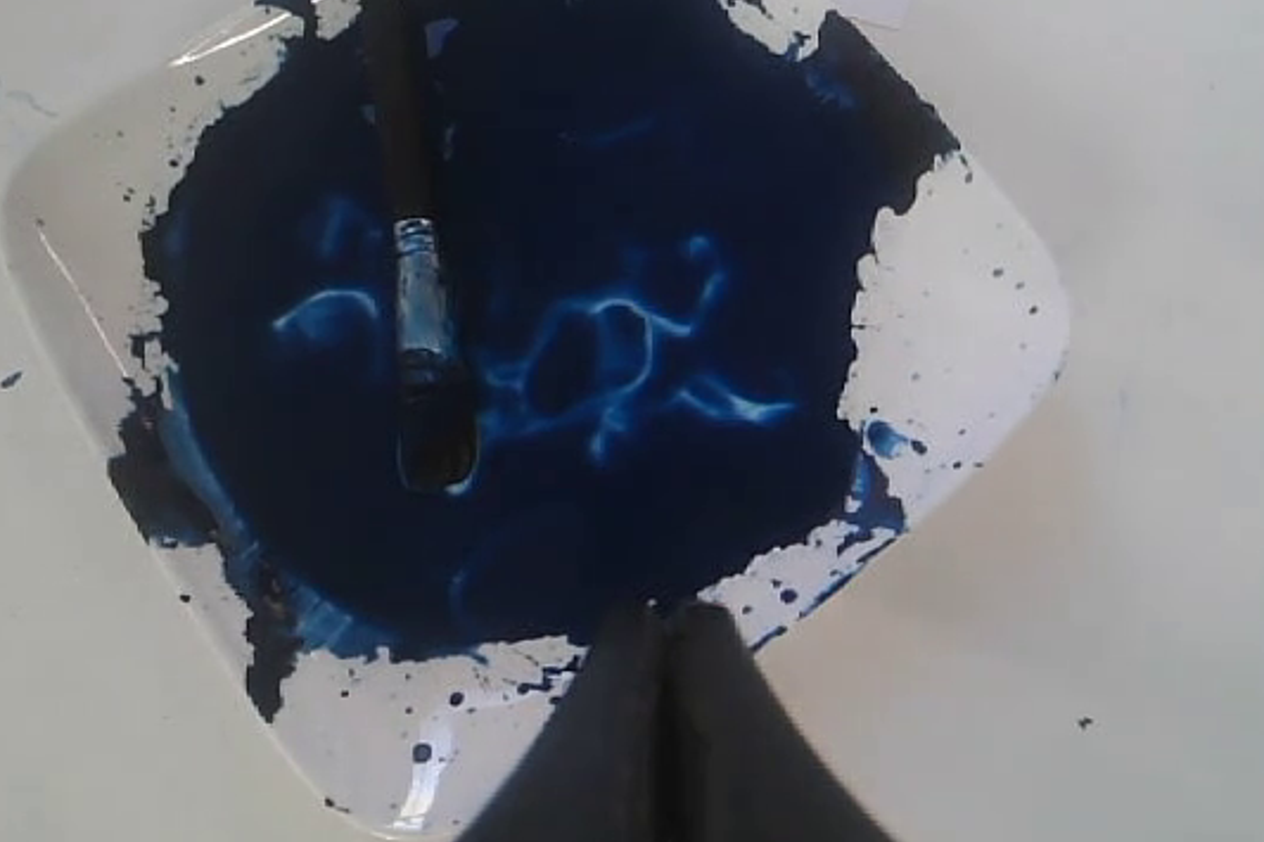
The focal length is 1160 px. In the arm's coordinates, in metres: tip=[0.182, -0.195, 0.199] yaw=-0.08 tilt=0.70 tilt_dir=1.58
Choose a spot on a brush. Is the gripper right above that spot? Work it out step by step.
Brush: pixel (439, 390)
Spot straight below the gripper: (712, 753)
Offset right in the image ~ -0.074 m
Offset up in the image ~ 0.095 m
Image right, in the arm's axes = (cos(yaw), sin(yaw)) = (cos(-0.08), sin(-0.08)) = (0.997, -0.080)
Image up, in the arm's axes = (-sin(yaw), cos(yaw)) = (0.080, 0.997)
Move = offset right * image right + offset up * image up = -0.074 * (0.997, -0.080) + 0.095 * (0.080, 0.997) = (-0.066, 0.101) m
New position = tip + move = (0.182, -0.195) + (-0.066, 0.101) = (0.116, -0.094) m
Distance to move = sqrt((-0.066)**2 + 0.101**2) = 0.121 m
Lined up (within 0.02 m)? 0.121 >= 0.02, so no
